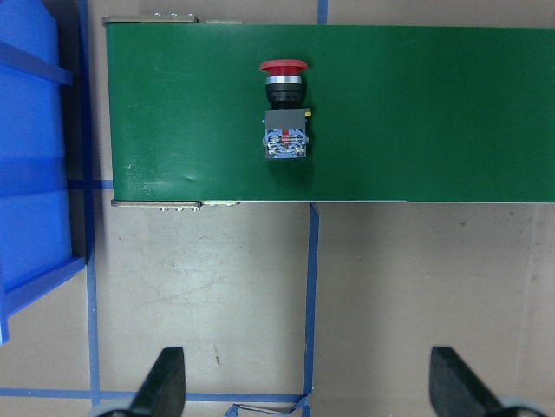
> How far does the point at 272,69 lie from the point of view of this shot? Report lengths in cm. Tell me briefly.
Relative to the camera, the point at 272,69 sits at a depth of 33.5 cm.
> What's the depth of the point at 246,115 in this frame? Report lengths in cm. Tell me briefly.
The camera sees the point at 246,115 at a depth of 34.6 cm.
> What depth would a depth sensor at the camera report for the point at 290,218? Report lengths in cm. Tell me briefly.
Relative to the camera, the point at 290,218 sits at a depth of 43.0 cm.
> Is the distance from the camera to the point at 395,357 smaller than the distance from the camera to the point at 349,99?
No.
